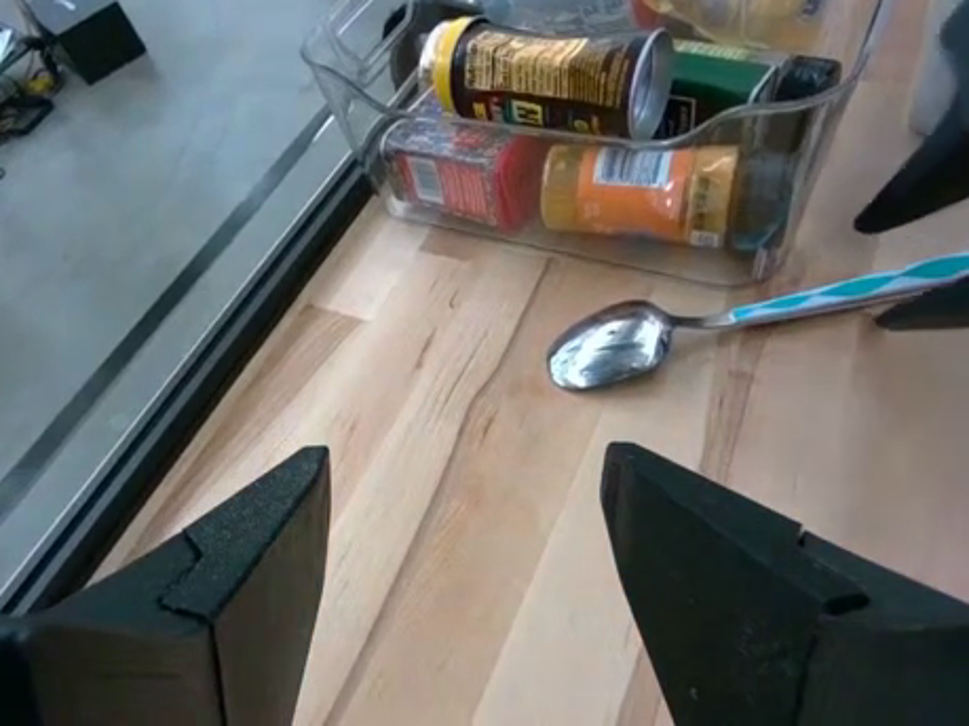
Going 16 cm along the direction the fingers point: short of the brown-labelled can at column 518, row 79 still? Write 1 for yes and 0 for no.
1

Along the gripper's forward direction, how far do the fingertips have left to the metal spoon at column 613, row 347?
The metal spoon at column 613, row 347 lies ahead of the gripper tips, along the gripper axis, by 20.0 cm.

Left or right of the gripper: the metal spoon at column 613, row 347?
To reach the metal spoon at column 613, row 347, the hand has to go right.

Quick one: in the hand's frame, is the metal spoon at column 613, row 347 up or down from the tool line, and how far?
For the arm to point straight at the metal spoon at column 613, row 347, its up/down shift in gripper coordinates is 4.9 cm down.

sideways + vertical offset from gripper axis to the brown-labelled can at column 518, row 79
To center the brown-labelled can at column 518, row 79 on the tool axis, the gripper moves 4.3 cm to the right and 6.7 cm up.

